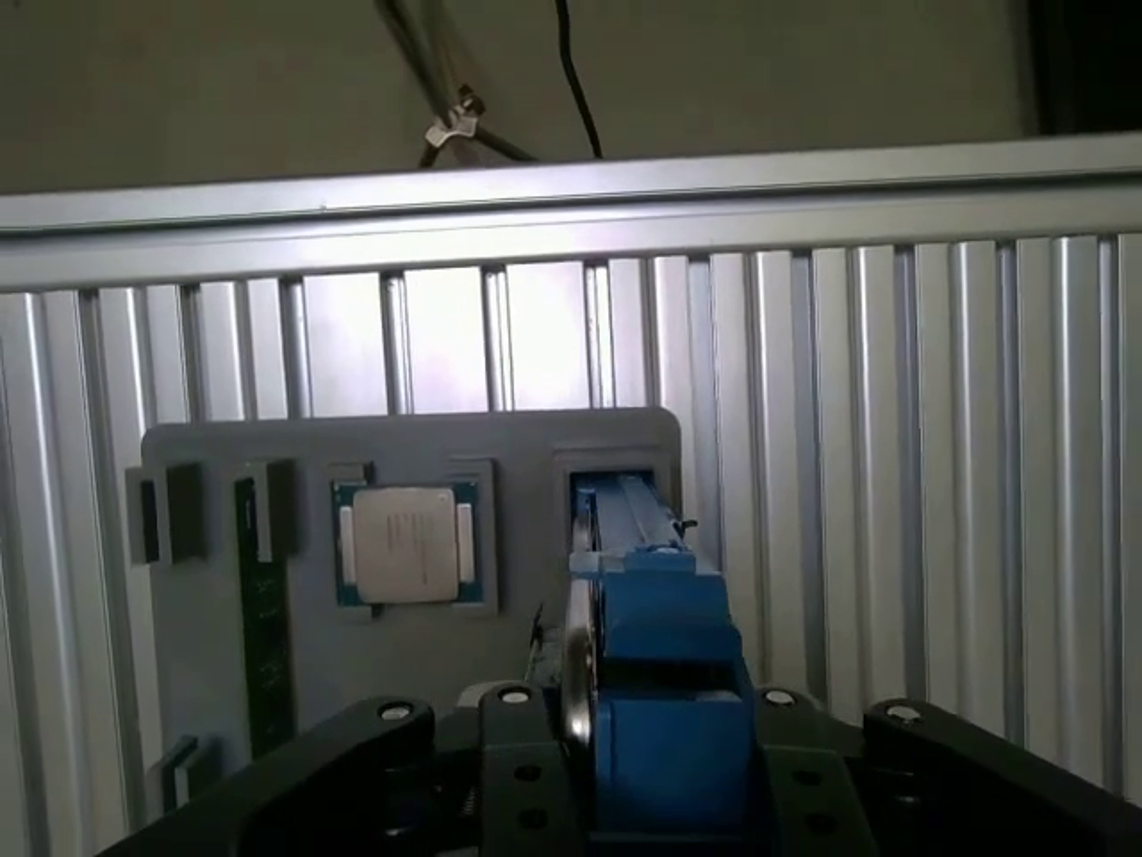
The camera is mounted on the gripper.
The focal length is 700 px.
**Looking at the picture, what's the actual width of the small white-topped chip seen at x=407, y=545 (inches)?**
I'd estimate 1.5 inches.

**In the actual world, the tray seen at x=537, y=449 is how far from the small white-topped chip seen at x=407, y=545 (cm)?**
Straight line: 5.9 centimeters.

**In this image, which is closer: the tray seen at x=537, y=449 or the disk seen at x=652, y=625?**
That's the disk.

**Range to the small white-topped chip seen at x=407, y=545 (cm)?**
About 25.3 centimeters.

